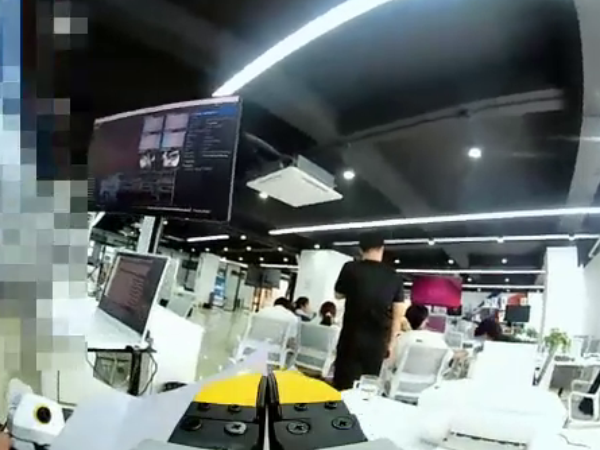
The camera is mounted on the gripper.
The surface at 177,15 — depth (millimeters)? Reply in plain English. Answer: The z-distance from the camera to the surface at 177,15 is 1678 mm.
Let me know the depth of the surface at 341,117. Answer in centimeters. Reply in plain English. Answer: The z-distance from the camera to the surface at 341,117 is 275.8 cm.
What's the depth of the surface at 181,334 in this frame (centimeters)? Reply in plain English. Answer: In camera coordinates, the surface at 181,334 has a depth of 180.6 cm.
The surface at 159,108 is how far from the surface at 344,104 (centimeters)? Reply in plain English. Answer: A string stretched from the surface at 344,104 to the surface at 159,108 would measure 216.6 cm.
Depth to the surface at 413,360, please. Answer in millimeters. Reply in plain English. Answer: Seen from the camera, the surface at 413,360 lies at a depth of 2147 mm.
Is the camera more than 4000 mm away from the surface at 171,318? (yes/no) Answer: no
